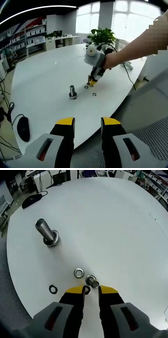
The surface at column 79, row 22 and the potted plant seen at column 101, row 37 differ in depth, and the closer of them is the potted plant seen at column 101, row 37.
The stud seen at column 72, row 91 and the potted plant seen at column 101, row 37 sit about 90 cm from each other.
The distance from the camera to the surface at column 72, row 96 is 33 cm.
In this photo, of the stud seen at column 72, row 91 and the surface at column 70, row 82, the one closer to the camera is the stud seen at column 72, row 91.
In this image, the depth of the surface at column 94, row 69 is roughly 36 cm.
